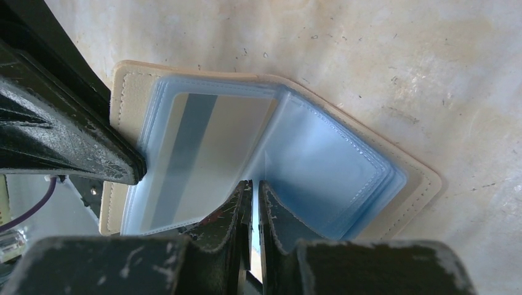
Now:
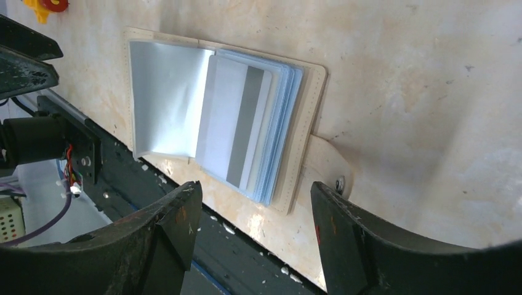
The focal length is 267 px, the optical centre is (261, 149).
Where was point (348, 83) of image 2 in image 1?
[443, 137]
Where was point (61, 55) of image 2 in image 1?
moved
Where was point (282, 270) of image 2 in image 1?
out of view
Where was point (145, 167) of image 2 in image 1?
hidden
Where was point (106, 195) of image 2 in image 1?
[93, 192]
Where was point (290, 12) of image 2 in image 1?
[367, 18]
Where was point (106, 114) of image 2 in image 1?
hidden
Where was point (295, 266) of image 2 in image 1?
out of view
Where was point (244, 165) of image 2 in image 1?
hidden
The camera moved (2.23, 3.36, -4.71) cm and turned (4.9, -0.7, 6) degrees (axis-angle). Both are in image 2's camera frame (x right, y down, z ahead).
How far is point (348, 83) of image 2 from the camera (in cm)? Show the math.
Match in image 1: (443, 137)
Lens distortion: small
Without the rotation = (443, 137) rotated by (-4.9, 0.7, -6) degrees = (446, 141)
Parallax in x = 446 − 348 = 98 px
Pixels from centre = 446 − 261 = 185 px
Depth = (focal length × move right − pixels from centre × move ahead) ÷ parallax = (267 × 2.23 − 185 × (-4.71)) ÷ 98 = (595.41 − (-871.35)) ÷ 98 = 1466.76 ÷ 98 = 15.0 cm
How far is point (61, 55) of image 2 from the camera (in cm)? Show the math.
Match in image 1: it moved, so can't triangulate
Depth by eye ≈ 20.2 cm
